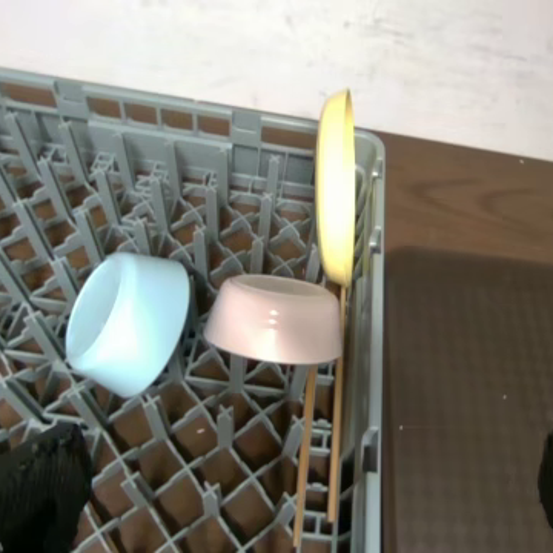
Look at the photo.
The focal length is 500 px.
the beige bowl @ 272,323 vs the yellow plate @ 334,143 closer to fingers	beige bowl
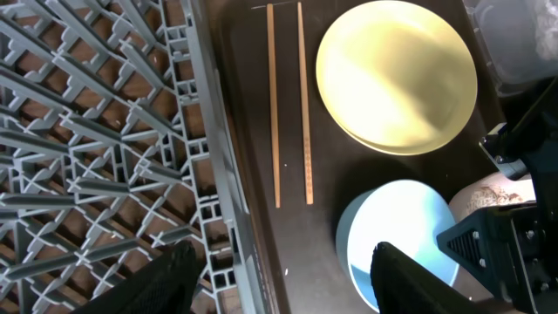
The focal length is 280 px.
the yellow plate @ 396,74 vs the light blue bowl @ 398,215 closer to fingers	light blue bowl
